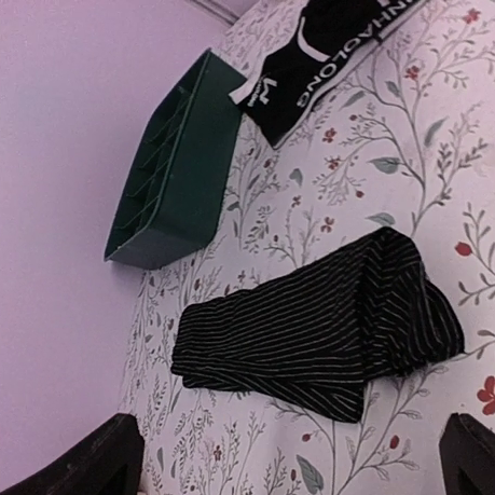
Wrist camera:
Seen in the photo, is the green divided tray near (168, 210) positioned left or right of the striped fabric near (357, 317)?
left

Using the striped fabric near (357, 317) as the origin, is the green divided tray near (168, 210) up or down along the image's vertical axis?
up

Moving the green divided tray near (168, 210) so it sits at the striped fabric near (357, 317): farther from the camera, or closer to the camera?
closer

